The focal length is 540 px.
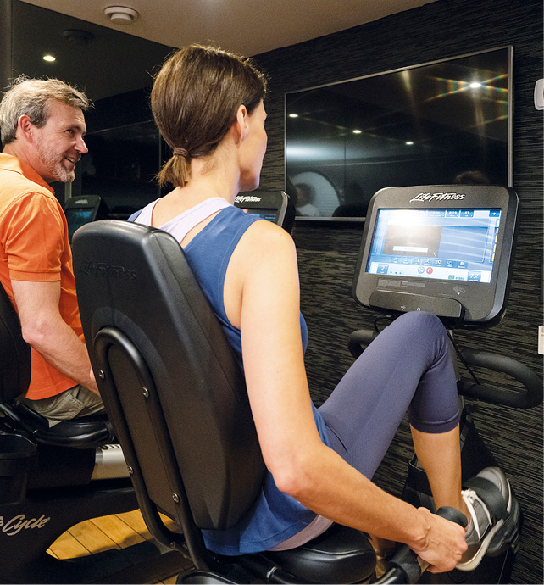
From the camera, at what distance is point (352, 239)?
2.86 metres

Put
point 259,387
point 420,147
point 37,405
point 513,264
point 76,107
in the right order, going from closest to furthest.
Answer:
point 259,387, point 513,264, point 37,405, point 76,107, point 420,147

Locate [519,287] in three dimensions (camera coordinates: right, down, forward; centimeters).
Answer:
(100, -2, 217)

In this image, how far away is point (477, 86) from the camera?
7.35 ft

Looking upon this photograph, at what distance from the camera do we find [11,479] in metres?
1.50

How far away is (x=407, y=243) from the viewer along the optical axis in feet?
5.39

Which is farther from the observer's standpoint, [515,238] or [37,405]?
[37,405]

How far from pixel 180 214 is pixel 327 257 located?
202 cm

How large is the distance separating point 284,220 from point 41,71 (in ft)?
5.94

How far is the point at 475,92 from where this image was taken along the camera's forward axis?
2.25 metres

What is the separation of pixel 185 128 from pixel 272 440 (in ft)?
1.99

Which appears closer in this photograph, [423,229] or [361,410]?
[361,410]

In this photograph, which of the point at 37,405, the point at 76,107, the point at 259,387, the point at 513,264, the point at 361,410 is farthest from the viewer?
the point at 76,107

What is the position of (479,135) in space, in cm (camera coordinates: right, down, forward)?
(87, -66, 225)

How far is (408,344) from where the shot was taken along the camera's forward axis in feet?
3.67

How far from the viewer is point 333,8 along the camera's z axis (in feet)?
8.59

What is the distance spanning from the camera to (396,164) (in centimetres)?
262

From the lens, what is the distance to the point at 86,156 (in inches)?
140

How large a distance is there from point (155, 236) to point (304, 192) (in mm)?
2290

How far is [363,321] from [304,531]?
6.25 ft

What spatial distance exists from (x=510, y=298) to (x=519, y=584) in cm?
116

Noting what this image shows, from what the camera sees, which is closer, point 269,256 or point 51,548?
point 269,256

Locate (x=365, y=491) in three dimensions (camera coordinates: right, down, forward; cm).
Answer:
(15, 33, 89)
